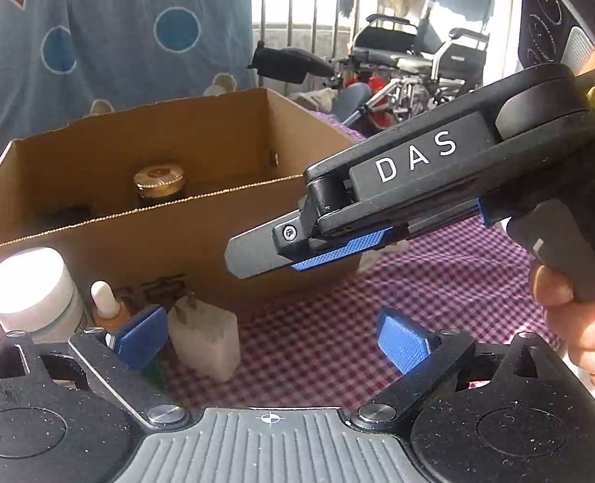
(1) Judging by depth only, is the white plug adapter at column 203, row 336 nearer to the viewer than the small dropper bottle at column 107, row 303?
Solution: no
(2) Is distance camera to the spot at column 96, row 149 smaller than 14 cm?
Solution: no
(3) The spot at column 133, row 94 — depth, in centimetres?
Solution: The depth is 128.2 cm.
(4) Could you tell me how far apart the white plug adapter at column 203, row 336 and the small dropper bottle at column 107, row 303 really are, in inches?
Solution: Roughly 2.3 in.
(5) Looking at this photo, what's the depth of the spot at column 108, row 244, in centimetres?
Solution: About 18.1 cm from the camera.
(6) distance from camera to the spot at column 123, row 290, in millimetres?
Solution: The depth is 205 mm.
